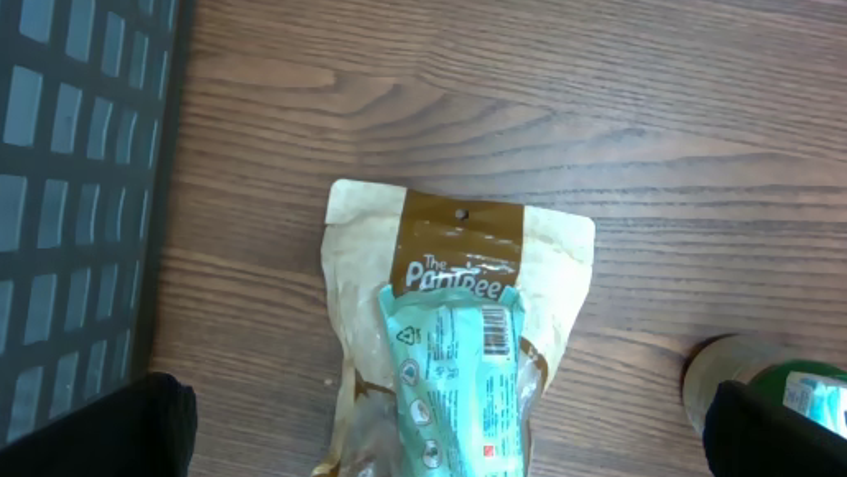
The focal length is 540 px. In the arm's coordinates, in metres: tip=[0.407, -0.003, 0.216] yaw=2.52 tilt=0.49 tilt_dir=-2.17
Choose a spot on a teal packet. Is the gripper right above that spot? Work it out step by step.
Teal packet: at (454, 331)
Where the gripper would land: (444, 296)
Offset right in the image ≈ 0.005 m
Offset up in the image ≈ -0.016 m
Image right, in the arm's axes = (cos(yaw), sin(yaw)) = (cos(2.52), sin(2.52)) = (-0.813, 0.582)
Image up, in the arm's axes = (-sin(yaw), cos(yaw)) = (-0.582, -0.813)
Move = offset right × image right + offset up × image up = 0.005 × (-0.813, 0.582) + (-0.016) × (-0.582, -0.813) = (0.005, 0.016) m
New position = tip + move = (0.407, -0.003) + (0.005, 0.016) = (0.412, 0.013) m
Distance to move = √(0.005² + 0.016²) = 0.017 m
Lined up (within 0.02 m)? 0.017 < 0.02, so yes
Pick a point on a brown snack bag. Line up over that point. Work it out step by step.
Brown snack bag: at (415, 240)
Where the gripper would land: (444, 296)
Offset right in the image ≈ -0.016 m
Offset up in the image ≈ 0.028 m
Image right, in the arm's axes = (cos(yaw), sin(yaw)) = (cos(2.52), sin(2.52)) = (-0.813, 0.582)
Image up, in the arm's axes = (-sin(yaw), cos(yaw)) = (-0.582, -0.813)
Move = offset right × image right + offset up × image up = -0.016 × (-0.813, 0.582) + 0.028 × (-0.582, -0.813) = (-0.003, -0.032) m
New position = tip + move = (0.407, -0.003) + (-0.003, -0.032) = (0.404, -0.035) m
Distance to move = √((-0.003)² + (-0.032)²) = 0.032 m
Lined up before the move (within 0.02 m)? 0.032 ≥ 0.02, so no
